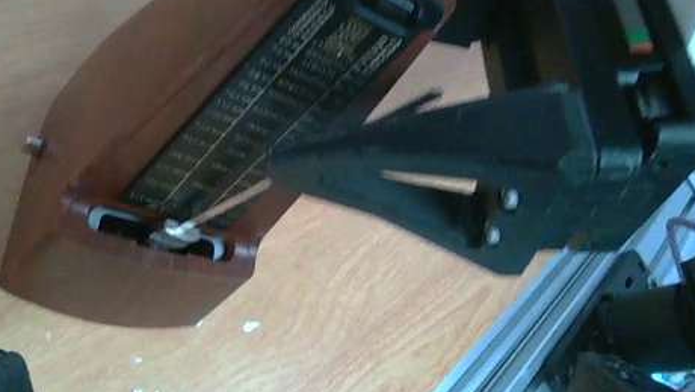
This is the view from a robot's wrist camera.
Suppose the screw located at <508, 196> stays put and the wood-grain metronome is blown toward it. Would the wood-grain metronome drift to the right in the photo? Answer in JSON.
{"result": "yes"}
Judged from the camera's view, is the sentence 'the screw located at <508, 196> is not on the gripper's left' true or false? Answer in JSON.
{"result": "true"}
If the photo were rotated 90 degrees clockwise, which would be further right: the wood-grain metronome or the screw located at <508, 196>? Answer in JSON.
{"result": "the wood-grain metronome"}
